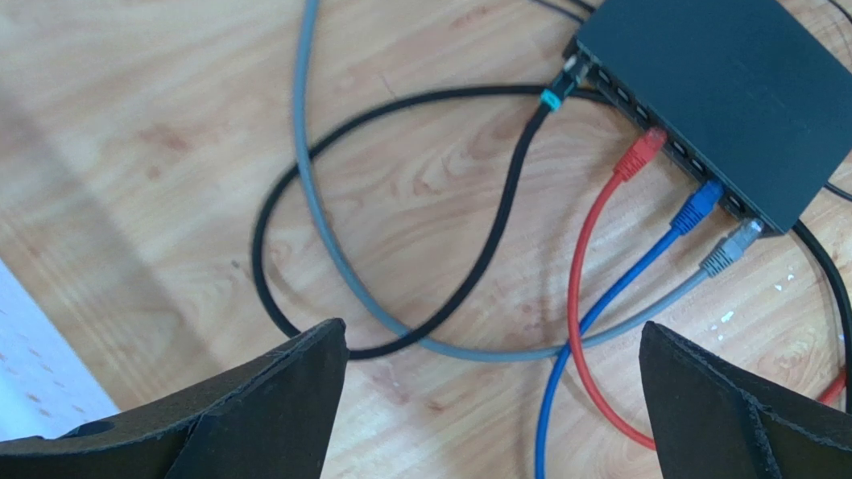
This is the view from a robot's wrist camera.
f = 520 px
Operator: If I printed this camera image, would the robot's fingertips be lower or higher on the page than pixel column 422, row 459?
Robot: higher
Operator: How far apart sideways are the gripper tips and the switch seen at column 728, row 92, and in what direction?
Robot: right 0.127 m
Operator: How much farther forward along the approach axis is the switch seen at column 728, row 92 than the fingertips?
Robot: 0.179 m
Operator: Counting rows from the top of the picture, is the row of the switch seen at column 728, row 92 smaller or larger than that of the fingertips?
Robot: smaller
